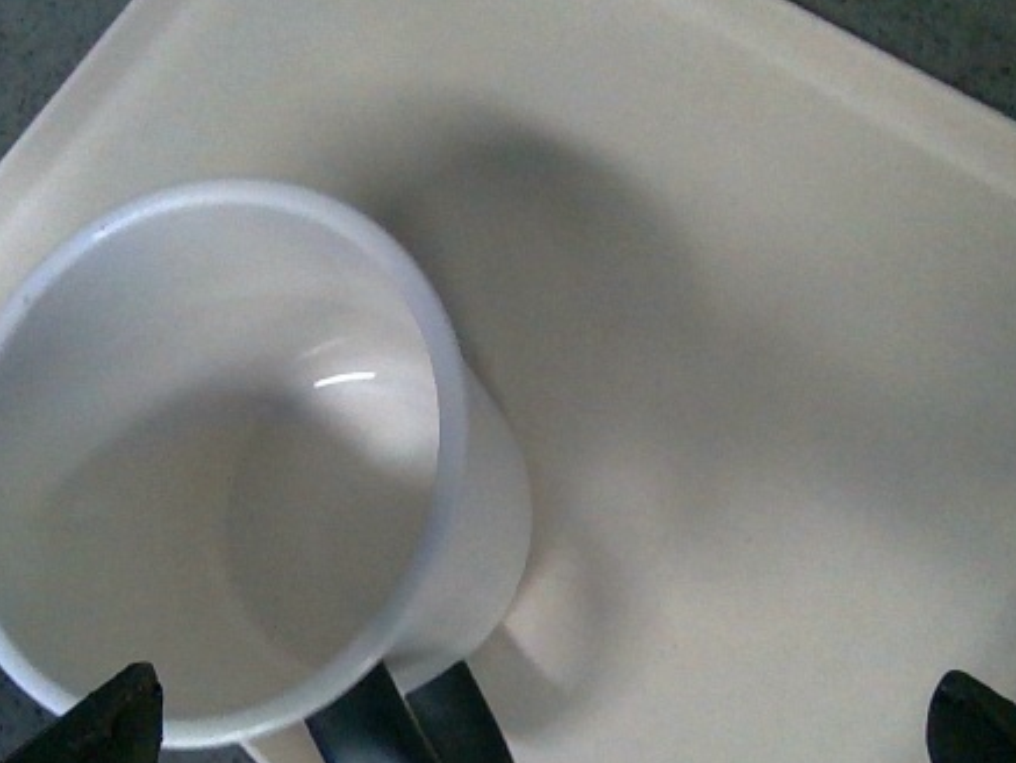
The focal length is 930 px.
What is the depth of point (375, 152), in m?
0.254
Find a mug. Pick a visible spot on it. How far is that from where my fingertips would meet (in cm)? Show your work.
Where the fingertips would meet: at (543, 696), depth ≈ 10.0 cm
Mug: at (233, 471), depth ≈ 23.8 cm
Ahead = object depth − fingertip depth = 23.8 − 10.0 = 13.8 cm
Right of the fingertips ≈ -6.9 cm
Down from the fingertips ≈ -2.7 cm
Distance = √(ahead² + right² + down²) = √(13.8² + (-6.9)² + (-2.7)²) = 15.7 cm
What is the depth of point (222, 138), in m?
0.267
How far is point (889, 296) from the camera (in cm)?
21.3
